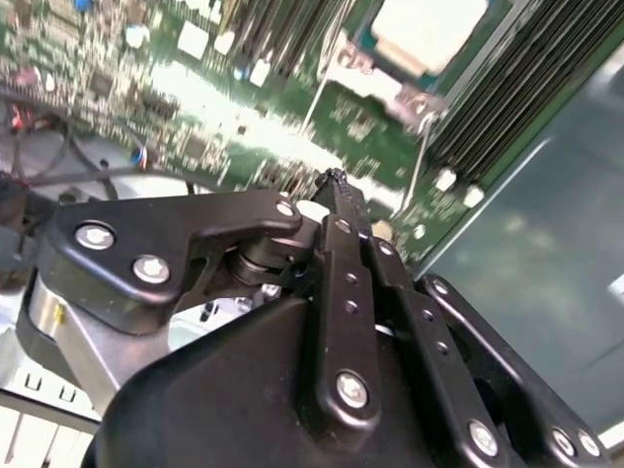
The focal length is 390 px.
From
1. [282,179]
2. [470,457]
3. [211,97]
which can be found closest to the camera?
[470,457]

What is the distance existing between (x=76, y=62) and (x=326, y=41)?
133 millimetres

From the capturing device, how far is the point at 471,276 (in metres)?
0.22

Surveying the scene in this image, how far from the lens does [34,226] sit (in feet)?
0.60

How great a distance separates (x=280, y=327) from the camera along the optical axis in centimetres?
8.2

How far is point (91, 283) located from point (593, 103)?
0.23m

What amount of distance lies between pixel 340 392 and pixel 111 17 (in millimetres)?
215

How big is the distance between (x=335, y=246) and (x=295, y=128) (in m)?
0.13

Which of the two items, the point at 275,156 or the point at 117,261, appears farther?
the point at 275,156

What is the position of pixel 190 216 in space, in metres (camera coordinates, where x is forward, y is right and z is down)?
(0.093, -0.029, -0.004)

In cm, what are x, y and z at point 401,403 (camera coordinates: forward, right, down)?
(7.9, 1.8, 3.4)

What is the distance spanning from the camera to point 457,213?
0.25m

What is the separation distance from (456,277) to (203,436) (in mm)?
204

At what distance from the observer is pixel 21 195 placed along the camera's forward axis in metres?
0.19

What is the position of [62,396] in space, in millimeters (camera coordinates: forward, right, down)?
(223, -144, 94)

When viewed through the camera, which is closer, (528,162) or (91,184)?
(528,162)

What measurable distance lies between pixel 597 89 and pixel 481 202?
81mm

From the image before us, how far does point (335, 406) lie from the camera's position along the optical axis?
6.1 cm

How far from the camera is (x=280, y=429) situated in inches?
2.43

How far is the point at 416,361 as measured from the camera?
85 millimetres

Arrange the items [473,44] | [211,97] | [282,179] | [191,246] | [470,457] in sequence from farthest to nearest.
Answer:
[282,179] → [211,97] → [473,44] → [191,246] → [470,457]

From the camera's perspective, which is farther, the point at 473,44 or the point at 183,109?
the point at 183,109

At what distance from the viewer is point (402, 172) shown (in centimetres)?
23.5
